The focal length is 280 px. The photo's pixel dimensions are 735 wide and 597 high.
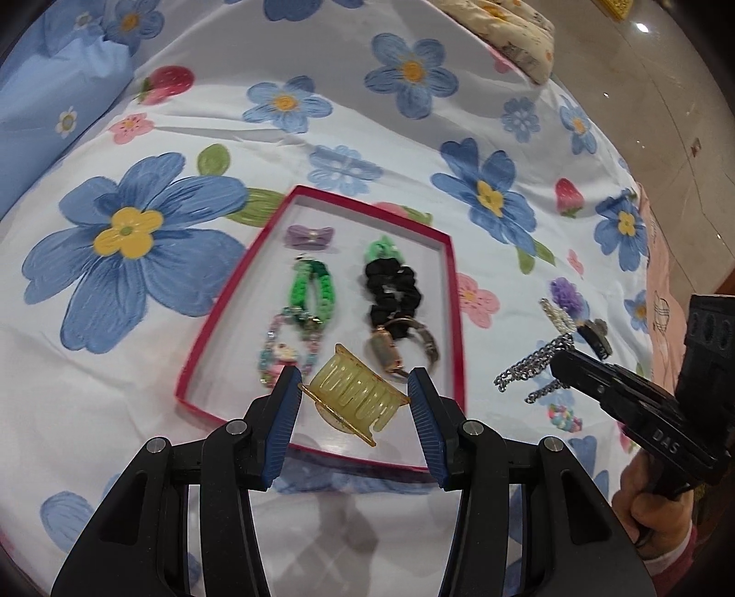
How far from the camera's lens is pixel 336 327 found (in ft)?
0.838

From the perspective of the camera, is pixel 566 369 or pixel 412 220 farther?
pixel 412 220

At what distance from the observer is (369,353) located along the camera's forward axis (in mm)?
249

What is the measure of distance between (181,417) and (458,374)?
228 millimetres

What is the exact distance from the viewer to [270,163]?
0.358 m

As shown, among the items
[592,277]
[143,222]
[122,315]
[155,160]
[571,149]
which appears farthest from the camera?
[592,277]

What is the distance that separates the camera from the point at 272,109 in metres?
0.368

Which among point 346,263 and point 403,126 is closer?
point 346,263

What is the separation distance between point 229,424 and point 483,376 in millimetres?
262

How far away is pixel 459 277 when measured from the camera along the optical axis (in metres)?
0.351

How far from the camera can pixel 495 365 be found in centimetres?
28.4

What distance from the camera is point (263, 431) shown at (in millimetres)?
77

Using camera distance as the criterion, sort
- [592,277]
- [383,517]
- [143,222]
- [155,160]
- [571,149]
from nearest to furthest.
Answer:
[383,517], [143,222], [155,160], [571,149], [592,277]

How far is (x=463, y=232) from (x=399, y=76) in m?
0.297

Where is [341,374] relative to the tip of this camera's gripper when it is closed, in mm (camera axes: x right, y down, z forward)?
(-5, -5, -15)

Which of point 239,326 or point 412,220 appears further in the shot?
point 412,220

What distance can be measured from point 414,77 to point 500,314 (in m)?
0.422

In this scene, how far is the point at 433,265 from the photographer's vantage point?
0.350m

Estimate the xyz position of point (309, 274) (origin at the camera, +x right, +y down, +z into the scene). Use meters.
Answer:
(-0.044, -0.027, 0.276)

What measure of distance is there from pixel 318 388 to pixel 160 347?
0.503ft

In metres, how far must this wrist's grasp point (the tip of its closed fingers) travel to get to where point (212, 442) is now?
0.075

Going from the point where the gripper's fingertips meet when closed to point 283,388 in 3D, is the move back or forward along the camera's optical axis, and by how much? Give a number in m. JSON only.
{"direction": "back", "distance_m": 0.028}

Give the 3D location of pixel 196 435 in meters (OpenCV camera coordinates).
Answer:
(-0.110, 0.094, 0.160)

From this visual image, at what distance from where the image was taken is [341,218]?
349 mm

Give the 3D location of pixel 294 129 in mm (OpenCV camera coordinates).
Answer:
(-94, -271, 378)

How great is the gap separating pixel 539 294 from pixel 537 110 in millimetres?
428

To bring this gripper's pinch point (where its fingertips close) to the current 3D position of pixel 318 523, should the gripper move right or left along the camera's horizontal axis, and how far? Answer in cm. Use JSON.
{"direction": "left", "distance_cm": 2.0}
